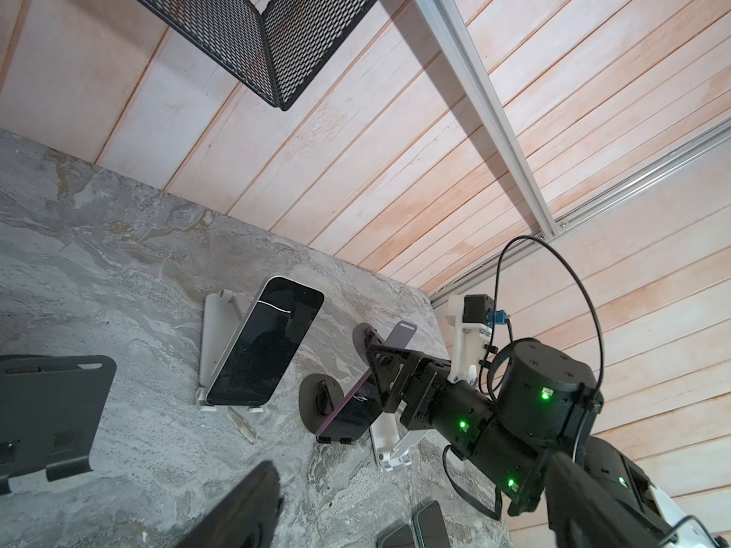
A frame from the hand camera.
**Question:** Compute the distance from the fingertips to the dark phone stand at [34, 399]. Report lengths in cm.
**Answer:** 25.1

**Question:** tcp to the white folding stand at [224, 306] along the approach axis, how far
Report lengths in cm.
**Answer:** 28.5

**Question:** To grab the white folding stand at [224, 306], do I steer left or right?
**Answer:** left

